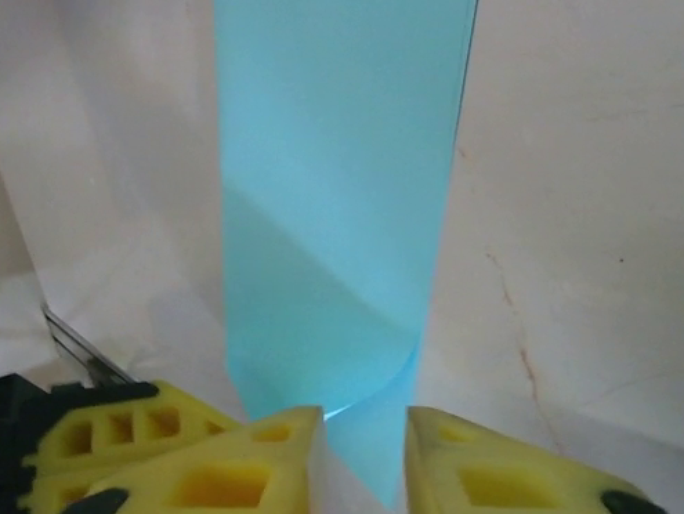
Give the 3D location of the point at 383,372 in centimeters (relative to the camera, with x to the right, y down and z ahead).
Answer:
(1.3, 3.6, 17.2)

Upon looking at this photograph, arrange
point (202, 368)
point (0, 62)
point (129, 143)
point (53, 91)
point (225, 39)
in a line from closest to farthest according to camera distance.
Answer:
point (225, 39), point (129, 143), point (202, 368), point (53, 91), point (0, 62)

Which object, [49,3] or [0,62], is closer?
[49,3]

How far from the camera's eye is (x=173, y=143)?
9.33 inches

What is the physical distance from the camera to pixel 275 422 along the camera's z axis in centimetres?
8.5

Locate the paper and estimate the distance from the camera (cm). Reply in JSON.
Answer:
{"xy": [333, 155], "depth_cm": 15.5}

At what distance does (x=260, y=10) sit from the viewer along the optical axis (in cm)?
15.9

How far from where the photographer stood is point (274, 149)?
0.584 ft

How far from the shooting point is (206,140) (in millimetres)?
212

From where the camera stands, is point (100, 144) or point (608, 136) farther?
point (100, 144)

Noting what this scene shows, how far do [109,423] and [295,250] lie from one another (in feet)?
0.259

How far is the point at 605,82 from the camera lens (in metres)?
0.091

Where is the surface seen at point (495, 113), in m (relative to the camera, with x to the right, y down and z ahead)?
(0.032, -0.030, 0.110)

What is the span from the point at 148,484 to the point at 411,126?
94 millimetres

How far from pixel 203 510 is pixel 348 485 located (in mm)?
168

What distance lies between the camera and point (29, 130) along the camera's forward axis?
0.448 meters

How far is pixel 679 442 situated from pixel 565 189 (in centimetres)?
5.4

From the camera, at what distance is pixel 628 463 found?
4.49 inches
